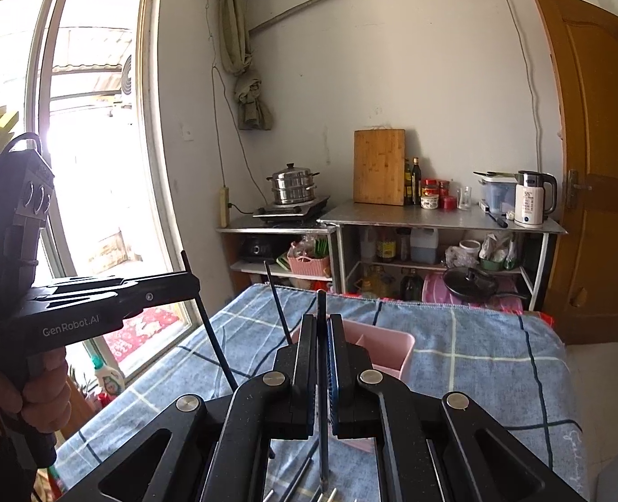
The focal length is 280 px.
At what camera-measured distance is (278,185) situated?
1481 millimetres

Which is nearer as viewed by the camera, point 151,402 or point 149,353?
point 151,402

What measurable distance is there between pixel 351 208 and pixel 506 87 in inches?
46.00

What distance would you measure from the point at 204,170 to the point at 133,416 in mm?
1345

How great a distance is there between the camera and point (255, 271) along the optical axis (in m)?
1.60

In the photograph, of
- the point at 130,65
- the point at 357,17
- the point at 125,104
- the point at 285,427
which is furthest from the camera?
the point at 125,104

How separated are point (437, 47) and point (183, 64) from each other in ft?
4.64

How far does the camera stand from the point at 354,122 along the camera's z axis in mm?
1502

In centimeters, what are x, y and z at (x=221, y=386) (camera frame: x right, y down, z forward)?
(-15.3, 23.2, 42.2)

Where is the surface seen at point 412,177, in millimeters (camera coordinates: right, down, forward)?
(569, -407, 1420)

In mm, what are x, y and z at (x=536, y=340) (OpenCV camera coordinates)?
(436, 172, 377)

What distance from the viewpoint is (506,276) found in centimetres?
122.3

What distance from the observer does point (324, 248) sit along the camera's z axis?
1403 mm

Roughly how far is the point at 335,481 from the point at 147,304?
29.2 cm

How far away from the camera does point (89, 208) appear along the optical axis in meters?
2.79

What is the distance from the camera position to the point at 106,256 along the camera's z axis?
10.349 feet

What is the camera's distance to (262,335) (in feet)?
1.83

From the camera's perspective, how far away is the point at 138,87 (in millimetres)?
1064

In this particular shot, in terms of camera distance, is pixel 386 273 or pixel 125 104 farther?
pixel 125 104

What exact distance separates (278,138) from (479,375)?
5.692 feet

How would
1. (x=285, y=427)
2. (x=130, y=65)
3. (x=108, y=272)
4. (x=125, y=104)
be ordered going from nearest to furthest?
(x=285, y=427)
(x=130, y=65)
(x=125, y=104)
(x=108, y=272)

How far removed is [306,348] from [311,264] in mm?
1304

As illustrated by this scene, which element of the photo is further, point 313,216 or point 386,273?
point 386,273
